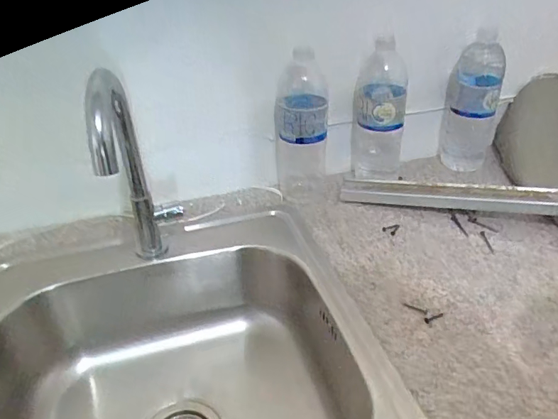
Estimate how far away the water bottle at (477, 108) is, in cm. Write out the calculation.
Edges: (486, 27), (457, 171)
Physical size ≈ 26.4 cm
Size in pixels = √((486 - 457)² + (171 - 27)²) = 147 px
Focal length ≈ 450 px
Depth = focal length × physical size / size in pixels = 450 × 26.4 / 147 = 80.8 cm
